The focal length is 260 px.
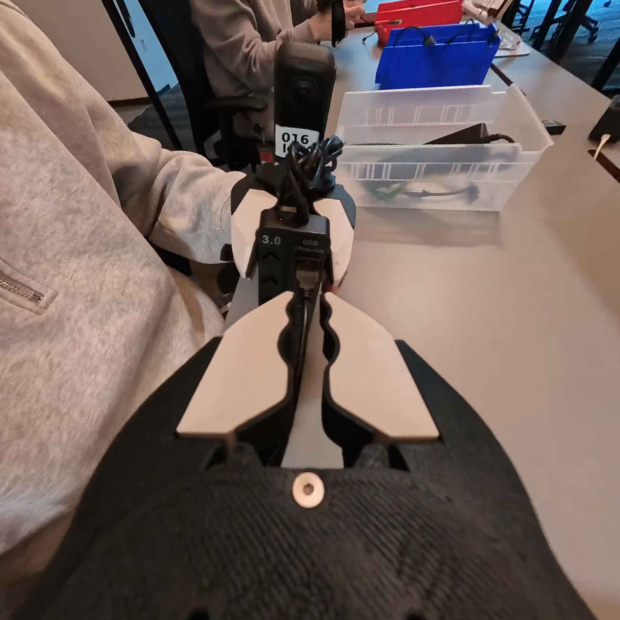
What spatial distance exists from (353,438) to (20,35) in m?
0.390

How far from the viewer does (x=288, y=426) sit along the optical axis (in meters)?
0.076

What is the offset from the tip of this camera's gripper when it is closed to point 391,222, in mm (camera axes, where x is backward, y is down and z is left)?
(-269, -133, -130)

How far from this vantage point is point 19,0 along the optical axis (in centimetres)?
252.2

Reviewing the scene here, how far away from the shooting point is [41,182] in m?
0.205

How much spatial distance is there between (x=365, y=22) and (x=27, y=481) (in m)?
1.869

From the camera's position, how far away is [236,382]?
7.8cm

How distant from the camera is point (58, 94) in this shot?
0.227 meters

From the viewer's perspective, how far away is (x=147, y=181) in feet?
1.107

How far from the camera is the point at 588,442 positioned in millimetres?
224

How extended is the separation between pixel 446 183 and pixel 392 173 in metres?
0.080

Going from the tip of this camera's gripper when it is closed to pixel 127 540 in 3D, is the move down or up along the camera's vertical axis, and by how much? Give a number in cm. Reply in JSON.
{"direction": "down", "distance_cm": 4.5}

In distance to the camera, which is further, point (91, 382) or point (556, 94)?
point (556, 94)

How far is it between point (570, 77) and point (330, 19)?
27.54 inches

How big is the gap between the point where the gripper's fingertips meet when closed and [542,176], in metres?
0.543

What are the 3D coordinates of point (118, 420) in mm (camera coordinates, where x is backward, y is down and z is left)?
(-240, 102, 177)

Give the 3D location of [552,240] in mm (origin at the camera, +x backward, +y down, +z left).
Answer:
(-359, -96, -335)

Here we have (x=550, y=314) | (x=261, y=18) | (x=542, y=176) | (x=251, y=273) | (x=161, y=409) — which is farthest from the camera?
(x=261, y=18)

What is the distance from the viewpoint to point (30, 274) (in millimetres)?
196

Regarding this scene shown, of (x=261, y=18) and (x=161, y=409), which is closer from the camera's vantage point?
(x=161, y=409)

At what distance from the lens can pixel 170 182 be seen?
35.1 centimetres

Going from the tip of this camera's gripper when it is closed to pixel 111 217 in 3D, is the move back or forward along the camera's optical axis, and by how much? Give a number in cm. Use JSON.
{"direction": "forward", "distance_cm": 10.7}

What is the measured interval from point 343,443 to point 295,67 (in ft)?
0.774

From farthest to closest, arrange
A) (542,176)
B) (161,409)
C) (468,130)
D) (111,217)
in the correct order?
(542,176), (468,130), (111,217), (161,409)

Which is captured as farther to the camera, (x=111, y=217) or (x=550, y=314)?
(x=550, y=314)

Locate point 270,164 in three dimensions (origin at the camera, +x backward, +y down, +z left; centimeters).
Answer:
(-24.0, -13.5, 3.7)

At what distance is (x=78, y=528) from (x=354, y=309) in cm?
9.9
